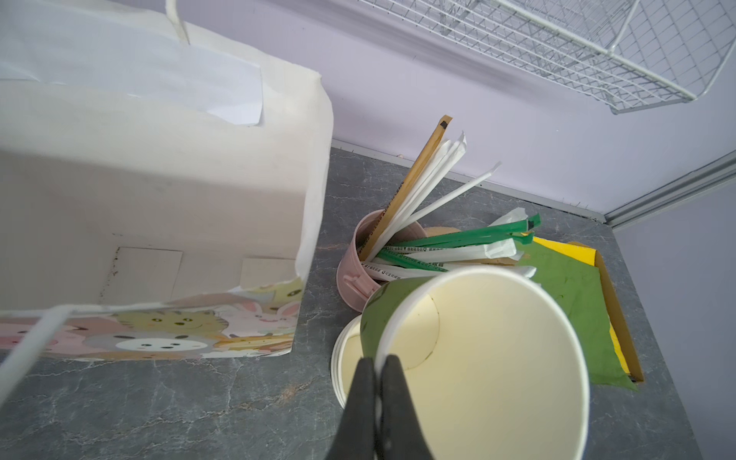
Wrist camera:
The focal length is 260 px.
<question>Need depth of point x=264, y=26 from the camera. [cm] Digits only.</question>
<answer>34.9</answer>
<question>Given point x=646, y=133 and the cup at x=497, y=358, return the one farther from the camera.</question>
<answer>point x=646, y=133</answer>
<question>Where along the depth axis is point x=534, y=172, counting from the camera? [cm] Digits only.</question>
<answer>55.3</answer>
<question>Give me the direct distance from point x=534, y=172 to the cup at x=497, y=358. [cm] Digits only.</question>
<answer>53.1</answer>
